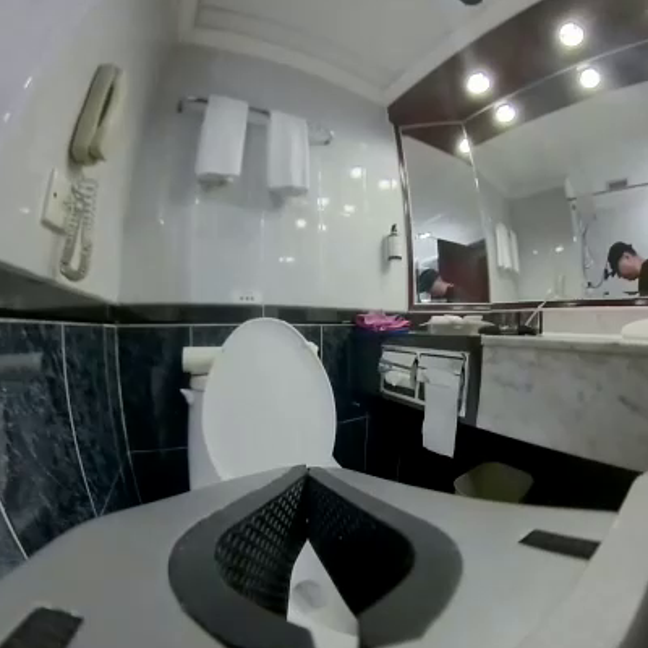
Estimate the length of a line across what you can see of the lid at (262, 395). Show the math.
True size ≈ 33.9 cm
Endpoints: (202, 404), (329, 386)
Size in the image = √((329 − 202)² + (404 − 386)²) = 128 px
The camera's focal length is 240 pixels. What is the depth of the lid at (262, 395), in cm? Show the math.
Distance from the camera = focal length × true size / size in the image = 240 × 33.9 / 128 = 63.6 cm
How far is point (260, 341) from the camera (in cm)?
63.1
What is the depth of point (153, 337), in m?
0.676
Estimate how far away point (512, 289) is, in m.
0.999
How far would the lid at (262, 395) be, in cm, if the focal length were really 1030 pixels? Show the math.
Distance from the camera = focal length × true size / size in the image = 1030 × 33.9 / 128 = 272.8 cm
